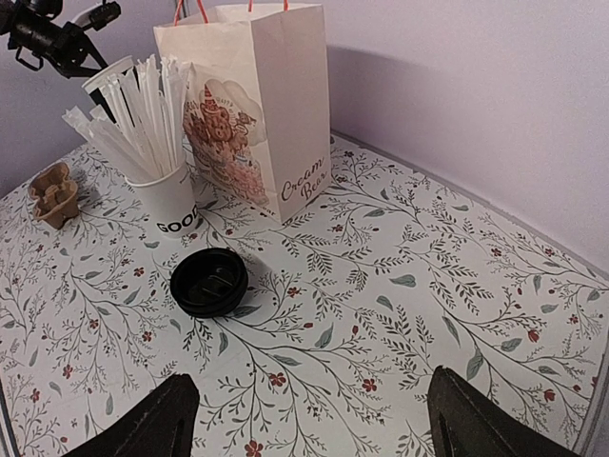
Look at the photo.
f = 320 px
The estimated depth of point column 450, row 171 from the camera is 19.5 inches.
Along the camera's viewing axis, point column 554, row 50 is 10.7 inches out.
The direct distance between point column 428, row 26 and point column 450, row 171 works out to 9.3 inches.
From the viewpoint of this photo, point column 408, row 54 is 17.0 inches away.
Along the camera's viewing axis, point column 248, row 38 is 10.7 inches out.
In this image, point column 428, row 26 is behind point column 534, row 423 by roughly 6.0 inches.
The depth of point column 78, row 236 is 18.2 inches.
